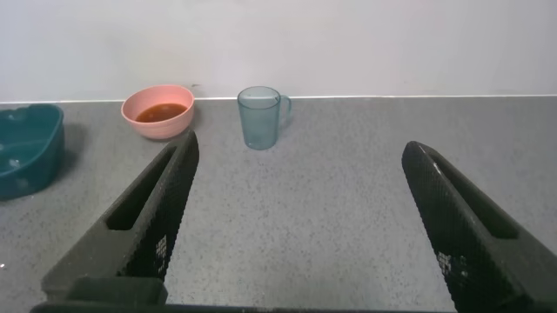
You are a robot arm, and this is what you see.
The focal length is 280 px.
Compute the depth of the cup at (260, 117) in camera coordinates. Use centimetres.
Maybe 53.3 cm.
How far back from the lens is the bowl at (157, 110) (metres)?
Its depth is about 0.637 m.
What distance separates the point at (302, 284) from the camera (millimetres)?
It's 397 mm away.
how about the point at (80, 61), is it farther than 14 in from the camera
Yes
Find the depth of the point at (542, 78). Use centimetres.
Estimated at 72.6 cm.
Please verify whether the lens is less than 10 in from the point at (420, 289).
No
